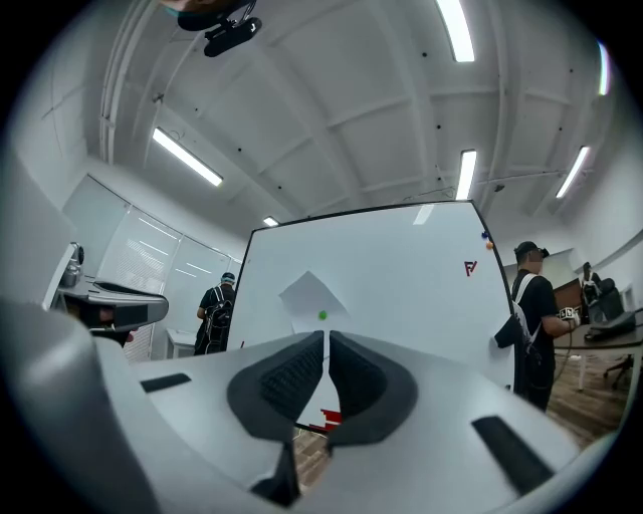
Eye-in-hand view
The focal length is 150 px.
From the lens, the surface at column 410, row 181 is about 2.76 m away.
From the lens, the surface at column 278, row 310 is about 0.62 m away.
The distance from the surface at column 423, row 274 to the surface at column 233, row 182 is 3.60 m.
